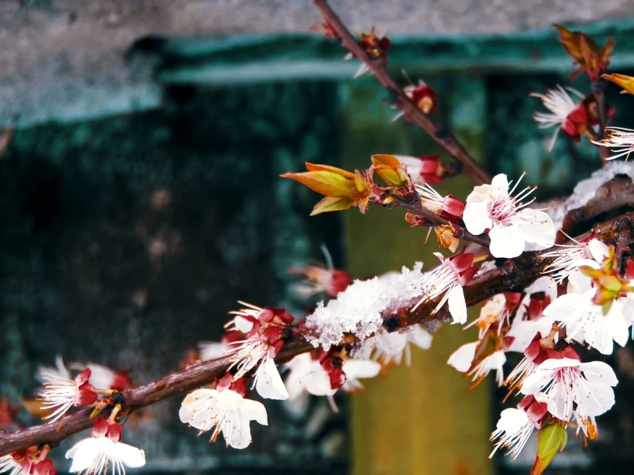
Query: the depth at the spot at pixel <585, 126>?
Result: About 24.6 centimetres.
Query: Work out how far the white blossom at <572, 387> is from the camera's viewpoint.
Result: About 20.3 centimetres.
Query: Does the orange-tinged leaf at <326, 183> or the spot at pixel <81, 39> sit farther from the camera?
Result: The spot at pixel <81, 39>.
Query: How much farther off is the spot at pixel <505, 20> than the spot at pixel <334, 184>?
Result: About 10.6 centimetres.
